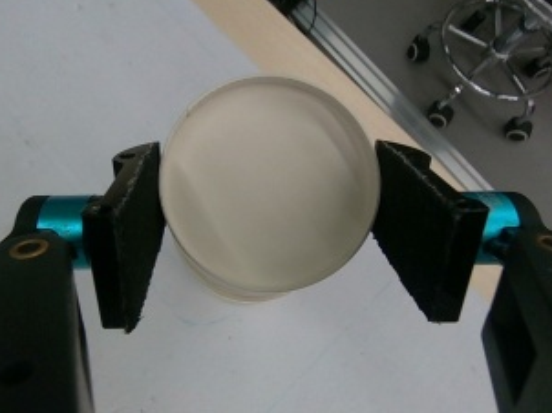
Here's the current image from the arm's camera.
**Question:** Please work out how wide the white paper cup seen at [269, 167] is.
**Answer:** 5.5 centimeters.

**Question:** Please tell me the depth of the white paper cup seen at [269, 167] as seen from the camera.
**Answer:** 10.3 centimeters.

